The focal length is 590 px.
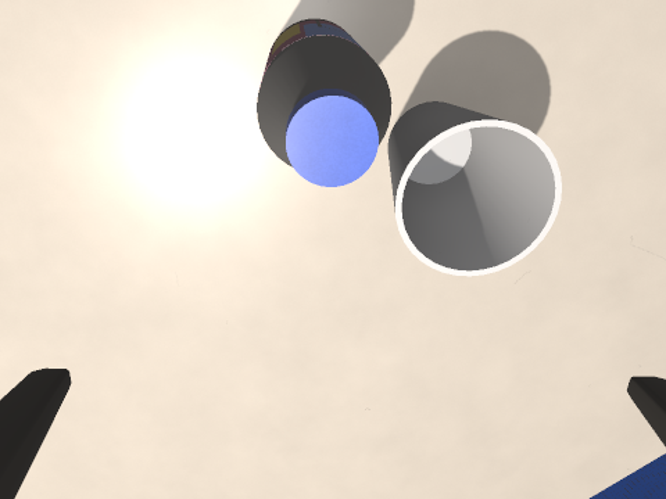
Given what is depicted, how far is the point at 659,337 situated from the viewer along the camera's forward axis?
437 millimetres

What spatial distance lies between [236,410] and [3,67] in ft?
0.912

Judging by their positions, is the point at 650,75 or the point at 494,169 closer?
the point at 494,169

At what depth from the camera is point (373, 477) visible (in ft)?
1.572

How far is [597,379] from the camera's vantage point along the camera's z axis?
450 mm

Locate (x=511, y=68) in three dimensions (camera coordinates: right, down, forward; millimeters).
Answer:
(103, -105, 350)

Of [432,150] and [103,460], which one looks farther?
[103,460]

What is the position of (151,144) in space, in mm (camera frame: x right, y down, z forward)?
(-110, -64, 354)

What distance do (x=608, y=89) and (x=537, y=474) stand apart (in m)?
0.306

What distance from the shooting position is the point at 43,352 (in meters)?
0.411

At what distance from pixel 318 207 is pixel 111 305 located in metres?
0.158

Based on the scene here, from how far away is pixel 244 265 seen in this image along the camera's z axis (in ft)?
1.287

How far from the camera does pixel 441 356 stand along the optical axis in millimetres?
433

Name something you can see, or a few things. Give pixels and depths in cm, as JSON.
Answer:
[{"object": "cup", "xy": [471, 189], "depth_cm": 34.9}, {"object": "bottle", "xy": [325, 117], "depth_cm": 18.7}]

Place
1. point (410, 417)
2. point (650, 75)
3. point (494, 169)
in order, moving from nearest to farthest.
point (494, 169), point (650, 75), point (410, 417)

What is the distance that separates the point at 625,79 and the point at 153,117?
27.9 cm

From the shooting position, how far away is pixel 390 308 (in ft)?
1.356

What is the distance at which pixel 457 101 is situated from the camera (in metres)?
0.356
